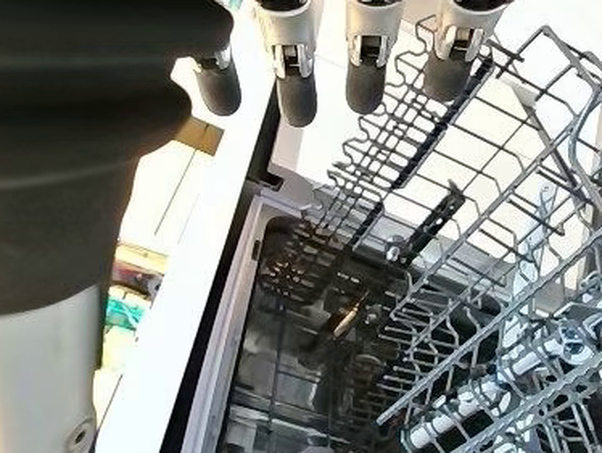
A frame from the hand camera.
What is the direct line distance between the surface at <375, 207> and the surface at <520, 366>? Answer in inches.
Approximately 8.6 inches.

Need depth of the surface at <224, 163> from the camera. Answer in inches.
The surface at <224, 163> sits about 19.9 inches away.

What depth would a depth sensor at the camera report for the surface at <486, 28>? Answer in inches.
It's 5.7 inches away.

